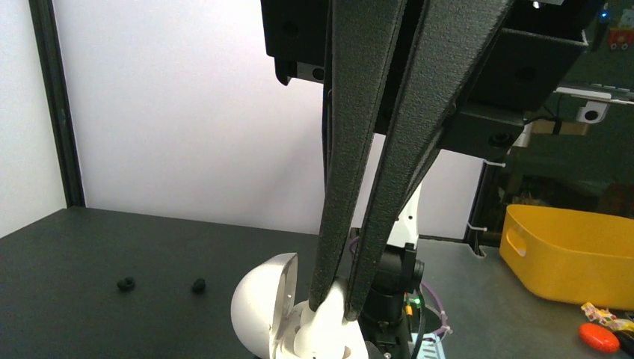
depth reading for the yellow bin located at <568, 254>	55.5 centimeters
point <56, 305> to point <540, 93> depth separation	38.5 centimeters
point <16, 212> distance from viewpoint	70.6 centimeters
